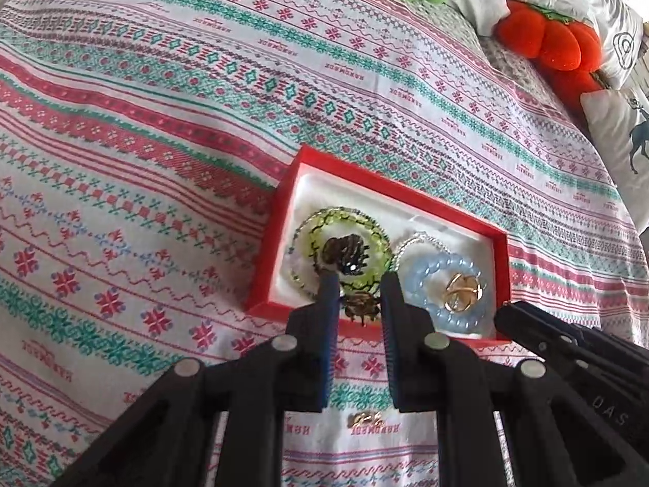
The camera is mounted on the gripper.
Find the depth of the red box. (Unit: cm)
That's 18.6 centimeters.
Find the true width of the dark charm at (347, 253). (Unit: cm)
2.6 centimeters wide.
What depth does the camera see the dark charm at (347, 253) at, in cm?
About 17.5 centimeters.
